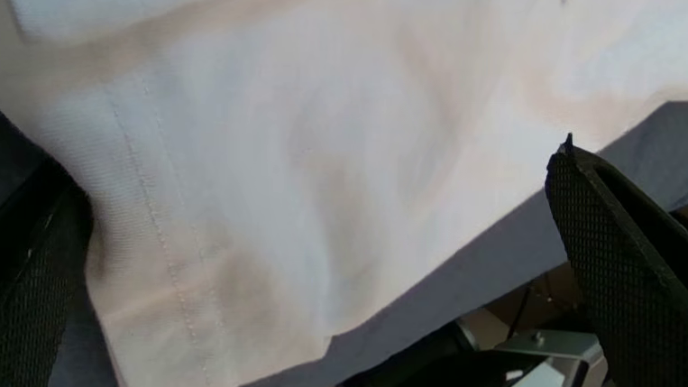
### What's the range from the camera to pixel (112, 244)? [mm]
113mm

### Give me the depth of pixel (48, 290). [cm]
8.7cm

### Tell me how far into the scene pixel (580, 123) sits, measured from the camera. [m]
0.234m

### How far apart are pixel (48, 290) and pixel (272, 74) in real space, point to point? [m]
0.060m

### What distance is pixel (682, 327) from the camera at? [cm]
8.0cm

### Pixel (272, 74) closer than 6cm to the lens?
no

